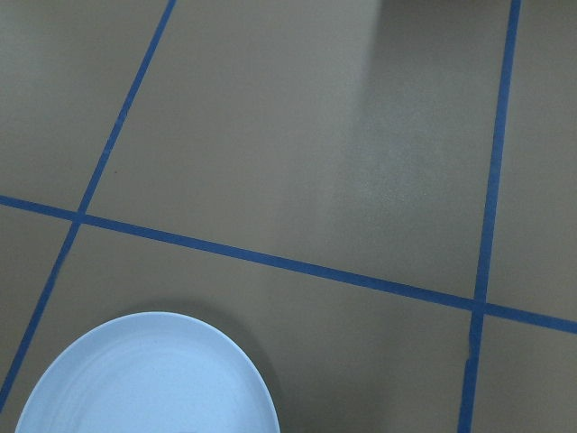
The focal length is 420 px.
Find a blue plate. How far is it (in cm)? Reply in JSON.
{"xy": [149, 380], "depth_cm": 37.1}
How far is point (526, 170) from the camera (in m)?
0.39
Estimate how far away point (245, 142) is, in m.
0.44
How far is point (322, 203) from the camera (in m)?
0.41
